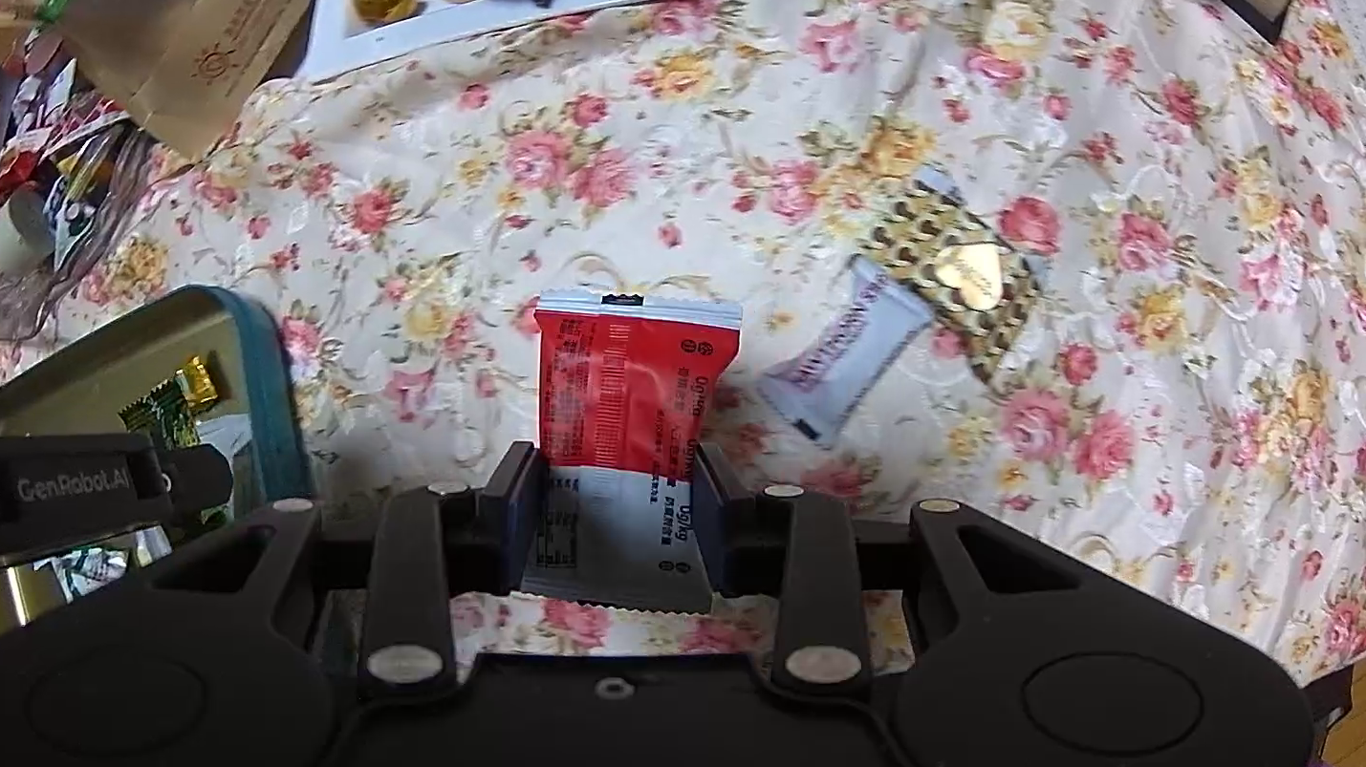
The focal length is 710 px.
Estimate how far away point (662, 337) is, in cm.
13.3
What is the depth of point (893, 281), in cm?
23.8
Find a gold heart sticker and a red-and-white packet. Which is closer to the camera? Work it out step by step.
Gold heart sticker: at (970, 269), depth ≈ 22.5 cm
Red-and-white packet: at (630, 373), depth ≈ 13.4 cm
Comparison: 13.4 < 22.5
Closer to the camera: red-and-white packet
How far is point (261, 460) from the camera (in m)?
0.262
